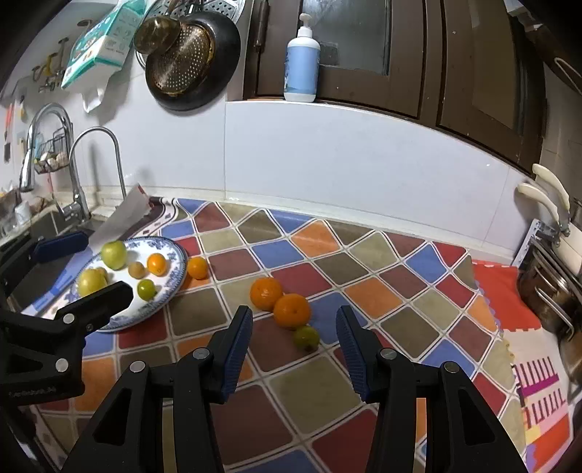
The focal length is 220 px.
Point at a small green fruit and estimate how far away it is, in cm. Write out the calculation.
Location: (306, 337)
Edge pixels: (297, 329), (317, 349)
Size in the image = √((317 − 297)² + (349 − 329)²) = 28 px
Real size ≈ 3.0 cm
Depth = focal length × real size / size in the image = 220 × 3.0 / 28 = 23.6 cm
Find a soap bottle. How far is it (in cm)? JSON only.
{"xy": [303, 62], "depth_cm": 28.8}
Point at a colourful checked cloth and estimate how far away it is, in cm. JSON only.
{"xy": [364, 291], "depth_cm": 31.6}
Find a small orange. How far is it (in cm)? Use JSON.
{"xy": [197, 267], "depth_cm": 29.6}
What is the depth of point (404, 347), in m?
0.23
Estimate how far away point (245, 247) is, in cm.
38.5
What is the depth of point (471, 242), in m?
0.39
